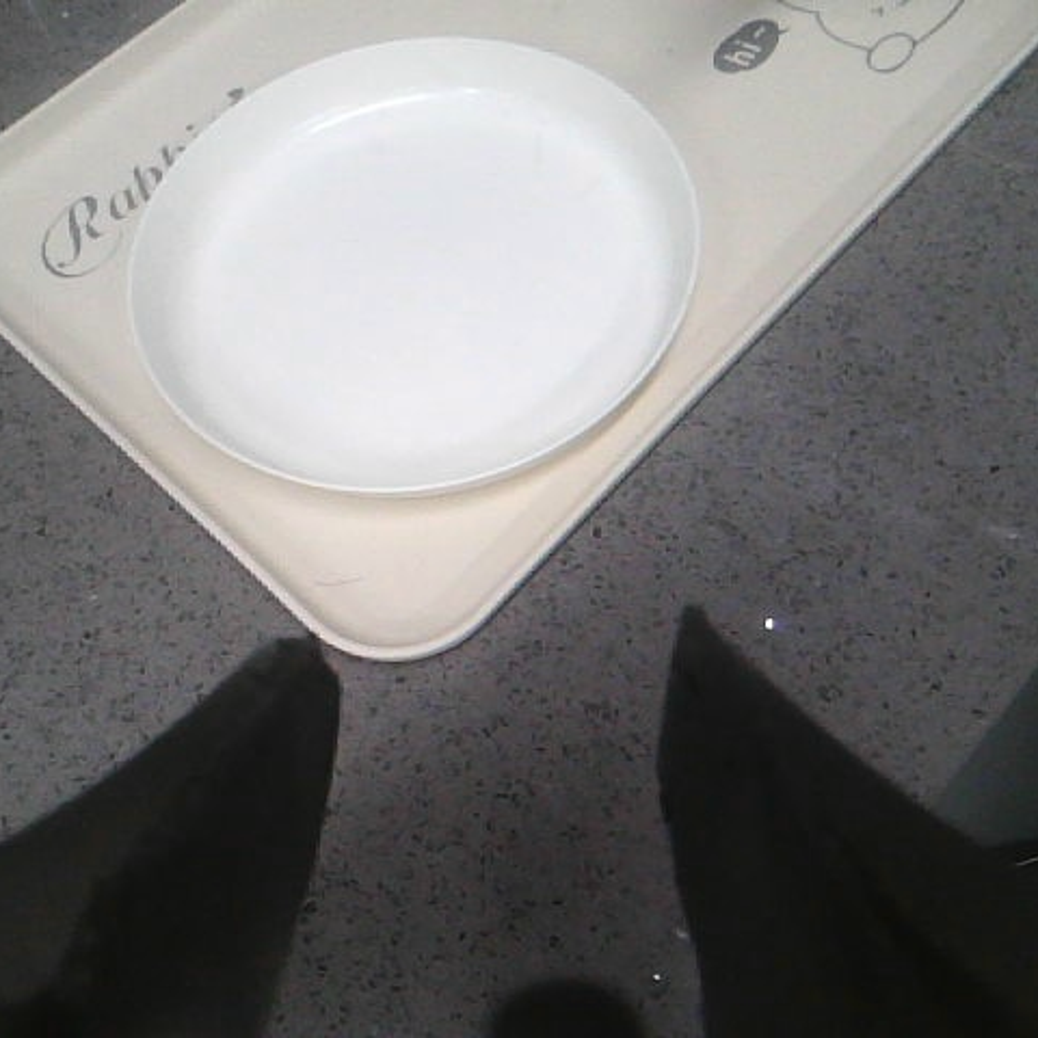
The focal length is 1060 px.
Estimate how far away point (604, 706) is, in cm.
28.4
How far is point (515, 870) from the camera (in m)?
0.266
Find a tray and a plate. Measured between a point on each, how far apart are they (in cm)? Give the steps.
Tray: at (803, 113), depth ≈ 37.6 cm
Plate: at (414, 269), depth ≈ 35.8 cm
Gap in the image plane ≈ 14.8 cm
Depth gap = 37.6 − 35.8 = 1.8 cm
Straight-line distance = √(gap in the image plane² + depth gap²) = √(14.8² + 1.8²) = 14.9 cm
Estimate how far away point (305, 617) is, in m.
0.294
